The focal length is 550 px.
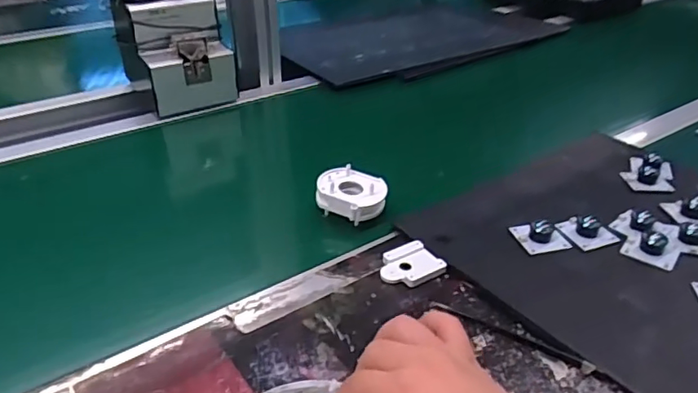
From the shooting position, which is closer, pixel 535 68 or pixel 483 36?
pixel 535 68

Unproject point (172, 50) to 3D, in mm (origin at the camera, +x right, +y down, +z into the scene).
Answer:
(-249, -206, 776)

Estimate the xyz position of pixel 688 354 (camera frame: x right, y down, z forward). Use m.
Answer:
(0.256, 0.119, 0.416)

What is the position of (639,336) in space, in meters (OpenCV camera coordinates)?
(0.228, 0.110, 0.432)

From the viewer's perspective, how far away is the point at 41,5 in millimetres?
1546

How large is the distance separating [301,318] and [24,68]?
150.1 centimetres

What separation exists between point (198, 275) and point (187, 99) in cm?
31.1

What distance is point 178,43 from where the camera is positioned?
2.540 feet

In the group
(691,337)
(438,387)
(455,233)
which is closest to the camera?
(438,387)

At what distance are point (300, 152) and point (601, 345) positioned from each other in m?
0.65

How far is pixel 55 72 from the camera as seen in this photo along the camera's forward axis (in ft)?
5.34

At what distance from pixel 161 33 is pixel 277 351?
542mm

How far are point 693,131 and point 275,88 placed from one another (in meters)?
0.63

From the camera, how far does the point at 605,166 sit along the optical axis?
663mm

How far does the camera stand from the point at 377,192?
561mm

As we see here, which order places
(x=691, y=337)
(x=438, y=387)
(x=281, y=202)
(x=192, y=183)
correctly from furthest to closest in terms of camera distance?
(x=281, y=202), (x=192, y=183), (x=691, y=337), (x=438, y=387)

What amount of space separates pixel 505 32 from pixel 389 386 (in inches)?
38.15

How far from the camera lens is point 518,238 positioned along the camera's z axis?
20.82 inches

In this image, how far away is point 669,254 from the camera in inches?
19.99

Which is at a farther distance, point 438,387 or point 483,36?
point 483,36

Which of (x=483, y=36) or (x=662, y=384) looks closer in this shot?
(x=662, y=384)

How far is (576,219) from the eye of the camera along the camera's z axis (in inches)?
21.38

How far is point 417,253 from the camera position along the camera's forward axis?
0.51 meters
